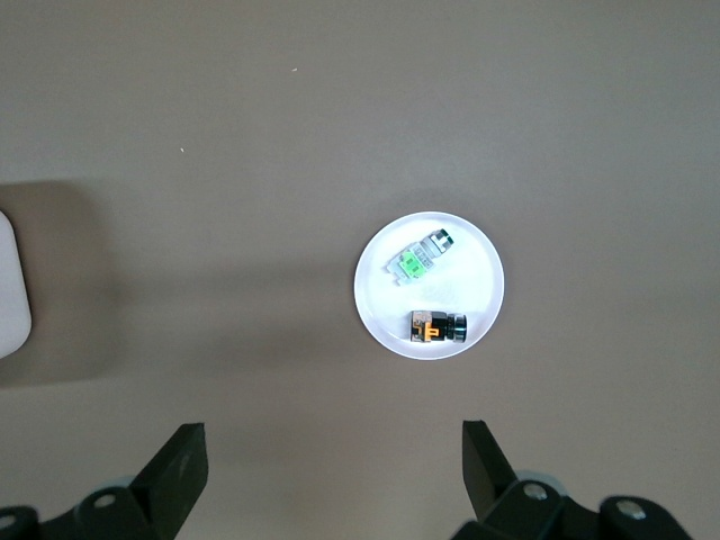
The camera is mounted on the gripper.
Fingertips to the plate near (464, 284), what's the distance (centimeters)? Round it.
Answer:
41
